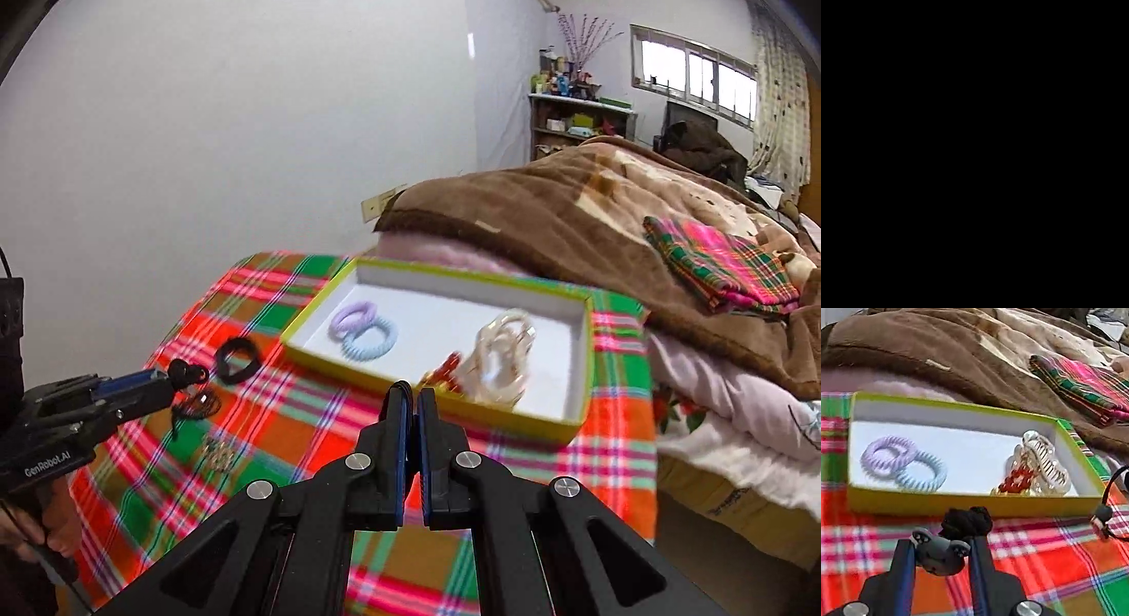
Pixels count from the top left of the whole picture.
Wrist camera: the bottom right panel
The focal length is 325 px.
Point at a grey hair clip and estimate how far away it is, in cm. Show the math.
Pixel: (941, 556)
Endpoints: (931, 574), (942, 537)
Apparent size = sqrt((942 - 931)^2 + (574 - 537)^2) = 39 px
Real size ≈ 1.5 cm
Depth = focal length * real size / apparent size = 325 * 1.5 / 39 = 12.5 cm
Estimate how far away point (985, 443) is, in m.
0.40
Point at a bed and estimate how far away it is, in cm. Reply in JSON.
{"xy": [945, 334], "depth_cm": 62.9}
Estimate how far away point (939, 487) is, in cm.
31.4
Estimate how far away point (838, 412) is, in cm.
37.3
